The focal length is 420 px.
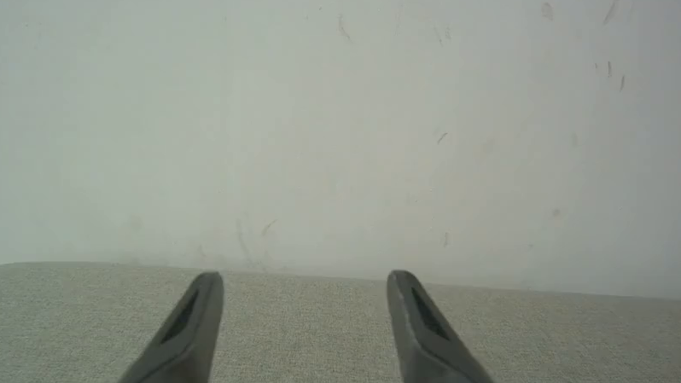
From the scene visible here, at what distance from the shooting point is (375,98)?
47.6cm

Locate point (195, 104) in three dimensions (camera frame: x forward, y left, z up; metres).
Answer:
(0.484, 0.167, 0.099)

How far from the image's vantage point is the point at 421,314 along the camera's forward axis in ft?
0.273

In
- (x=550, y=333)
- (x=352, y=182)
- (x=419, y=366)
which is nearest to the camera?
(x=419, y=366)

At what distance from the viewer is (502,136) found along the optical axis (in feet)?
1.604

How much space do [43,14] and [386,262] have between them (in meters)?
0.493

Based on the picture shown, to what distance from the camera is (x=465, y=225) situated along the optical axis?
0.532 m

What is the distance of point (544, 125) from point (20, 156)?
0.637 meters

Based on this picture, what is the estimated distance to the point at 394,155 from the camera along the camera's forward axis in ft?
1.643

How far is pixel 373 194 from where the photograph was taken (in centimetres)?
52.1

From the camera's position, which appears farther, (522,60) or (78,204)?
(78,204)

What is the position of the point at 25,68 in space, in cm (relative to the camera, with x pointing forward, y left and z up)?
(47.3, 36.6, 14.4)

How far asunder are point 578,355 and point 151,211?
0.493 m

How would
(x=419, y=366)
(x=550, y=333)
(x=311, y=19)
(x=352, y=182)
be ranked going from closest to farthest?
(x=419, y=366) < (x=550, y=333) < (x=311, y=19) < (x=352, y=182)

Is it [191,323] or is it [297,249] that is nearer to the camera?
[191,323]

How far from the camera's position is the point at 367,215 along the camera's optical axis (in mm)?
532

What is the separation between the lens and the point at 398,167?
507 mm

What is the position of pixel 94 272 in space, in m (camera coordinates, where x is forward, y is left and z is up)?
(0.408, 0.250, -0.082)

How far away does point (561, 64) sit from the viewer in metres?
0.458

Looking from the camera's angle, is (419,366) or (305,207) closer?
(419,366)

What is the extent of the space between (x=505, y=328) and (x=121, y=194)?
0.473 metres

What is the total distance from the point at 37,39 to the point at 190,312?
0.527 m

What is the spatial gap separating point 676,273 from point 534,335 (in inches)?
14.10
